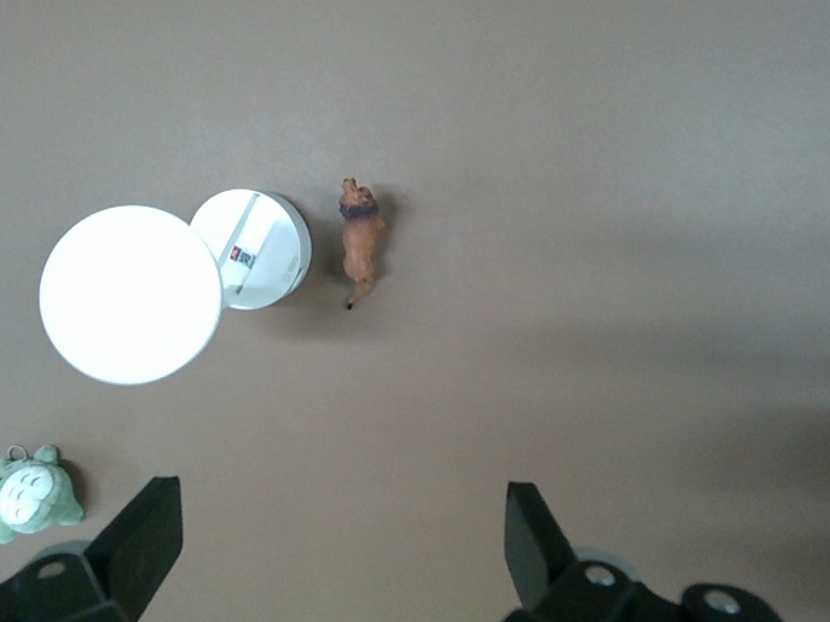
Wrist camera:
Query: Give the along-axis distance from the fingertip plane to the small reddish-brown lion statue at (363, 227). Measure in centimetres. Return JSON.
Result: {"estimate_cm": 33}
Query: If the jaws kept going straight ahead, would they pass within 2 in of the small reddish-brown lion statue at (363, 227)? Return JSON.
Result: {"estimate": false}
